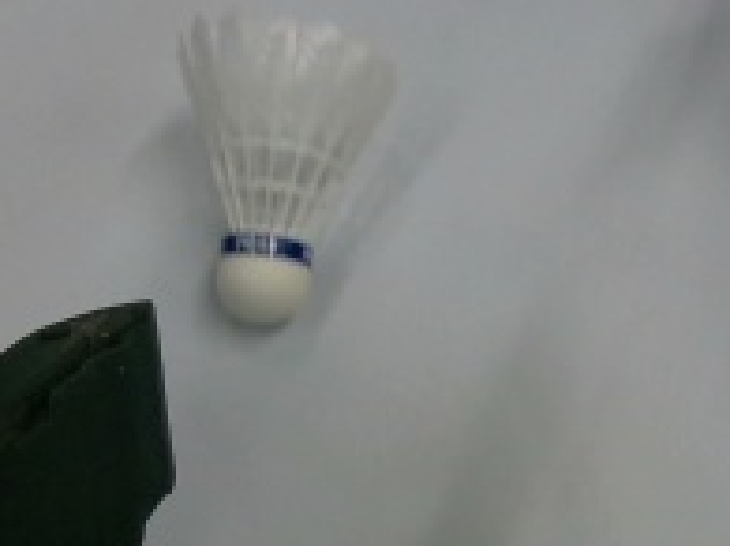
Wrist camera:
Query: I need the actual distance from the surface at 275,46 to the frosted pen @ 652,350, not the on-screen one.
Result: I can't see the frosted pen here.
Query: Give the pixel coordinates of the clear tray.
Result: The camera can't see the clear tray from here.
Query: At what distance from the camera does the shuttlecock appear?
Result: The distance from the camera to the shuttlecock is 230 mm.
Query: Can you tell how far the surface at 361,529 is from the camera?
Result: Looking through the camera, the surface at 361,529 is about 217 mm away.
Query: Judging from the image, how far is the surface at 365,252 from the surface at 683,435?
Result: As the crow flies, the surface at 365,252 to the surface at 683,435 is 111 mm.
